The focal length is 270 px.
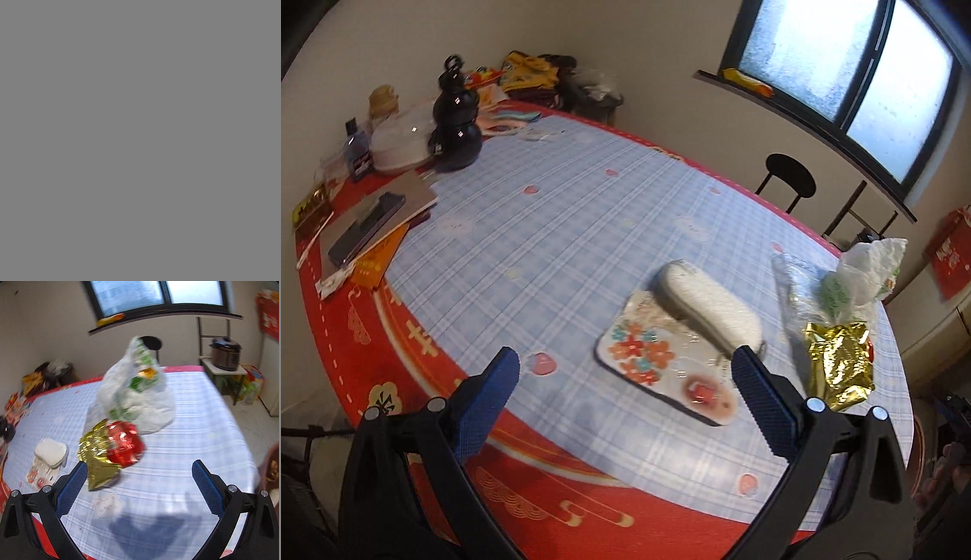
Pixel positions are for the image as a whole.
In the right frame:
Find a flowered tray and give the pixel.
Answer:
(660, 371)

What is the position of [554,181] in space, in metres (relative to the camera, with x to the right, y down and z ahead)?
(-0.127, -0.166, 0.436)

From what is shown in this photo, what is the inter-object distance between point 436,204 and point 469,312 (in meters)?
0.230

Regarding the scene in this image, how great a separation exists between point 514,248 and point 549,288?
3.21 inches

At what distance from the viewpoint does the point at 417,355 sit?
0.209 m

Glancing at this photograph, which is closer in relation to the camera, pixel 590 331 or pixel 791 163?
pixel 590 331

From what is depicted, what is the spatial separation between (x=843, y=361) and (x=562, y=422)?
353mm

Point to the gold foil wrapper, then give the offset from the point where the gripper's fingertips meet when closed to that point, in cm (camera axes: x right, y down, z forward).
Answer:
(840, 366), offset (28.5, 8.7, 12.2)

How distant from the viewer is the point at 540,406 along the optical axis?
0.715ft

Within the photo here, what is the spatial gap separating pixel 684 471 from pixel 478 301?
286 millimetres

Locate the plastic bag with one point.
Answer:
[868,272]

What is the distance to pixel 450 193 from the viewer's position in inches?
14.51

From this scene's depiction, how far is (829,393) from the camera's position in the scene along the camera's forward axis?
0.245 meters

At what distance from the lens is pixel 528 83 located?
0.745m

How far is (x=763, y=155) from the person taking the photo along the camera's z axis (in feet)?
3.724

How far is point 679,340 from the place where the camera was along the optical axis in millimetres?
289

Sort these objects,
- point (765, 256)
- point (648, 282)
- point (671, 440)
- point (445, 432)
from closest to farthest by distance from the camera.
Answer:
point (445, 432) → point (671, 440) → point (648, 282) → point (765, 256)

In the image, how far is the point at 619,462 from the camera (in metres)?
0.200

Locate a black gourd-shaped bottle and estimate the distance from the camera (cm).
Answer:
(456, 117), 33.1 cm

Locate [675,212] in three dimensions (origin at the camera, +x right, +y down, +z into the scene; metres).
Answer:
(0.086, -0.110, 0.450)

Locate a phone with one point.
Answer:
(365,224)

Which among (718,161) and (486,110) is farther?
(718,161)

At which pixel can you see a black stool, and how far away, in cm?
[790,177], 88.7 cm
